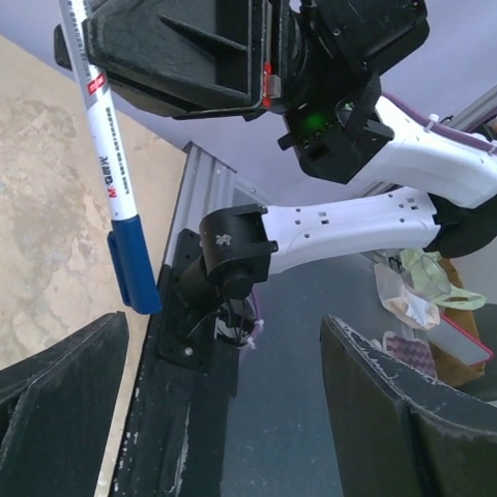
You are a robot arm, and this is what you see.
(1) Left or right of the claw is the marker seen at (126, 242)?
A: left
B: right
Solution: A
(2) How deep is the marker seen at (126, 242) relative to the fingertips, in the gripper's pointing direction?
A: 2.6 inches
B: 1.9 inches
C: 0.9 inches
D: 1.3 inches
Solution: D
